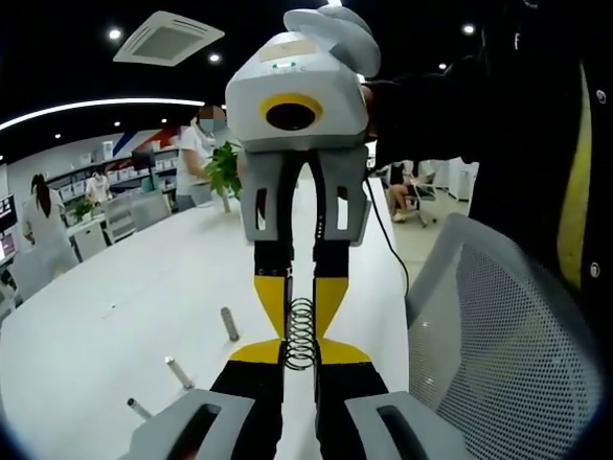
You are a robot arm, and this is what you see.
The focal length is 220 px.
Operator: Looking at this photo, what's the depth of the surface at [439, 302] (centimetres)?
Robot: Its depth is about 27.4 centimetres.
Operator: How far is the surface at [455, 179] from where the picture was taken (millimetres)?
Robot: The camera is 3944 millimetres from the surface at [455, 179].
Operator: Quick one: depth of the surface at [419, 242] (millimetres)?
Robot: Somewhere near 2457 millimetres.
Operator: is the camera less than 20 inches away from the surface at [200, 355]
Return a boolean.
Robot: True
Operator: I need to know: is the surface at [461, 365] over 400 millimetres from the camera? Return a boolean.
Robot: False
